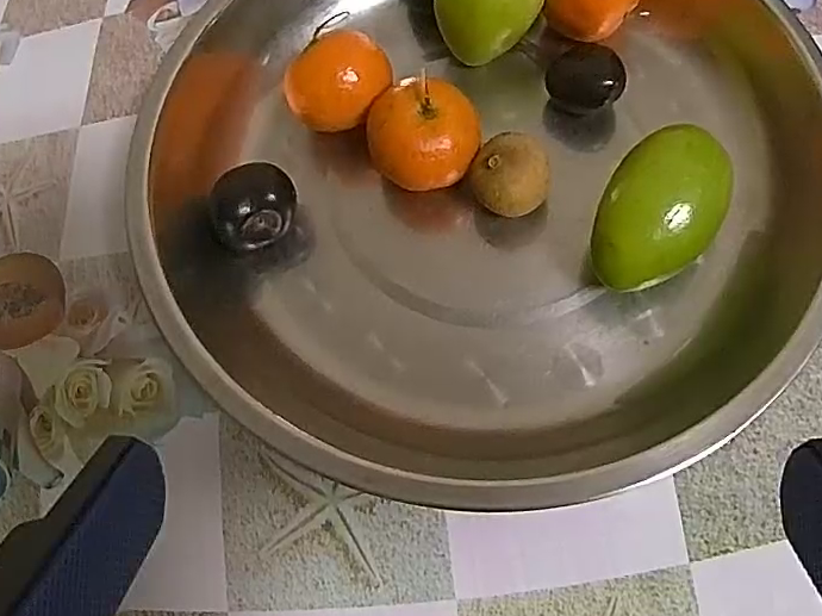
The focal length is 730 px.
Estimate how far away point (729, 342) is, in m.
0.21
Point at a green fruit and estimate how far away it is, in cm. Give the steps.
Location: (665, 197)
Edges: (607, 184), (714, 237)
Size in the image = sqrt((714 - 607)^2 + (237 - 184)^2) = 119 px
True size ≈ 3.6 cm
Depth = focal length * true size / size in the image = 730 * 3.6 / 119 = 22.1 cm
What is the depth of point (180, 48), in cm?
24.4
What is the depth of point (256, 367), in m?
0.20
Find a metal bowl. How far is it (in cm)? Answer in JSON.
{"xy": [421, 348], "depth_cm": 22.4}
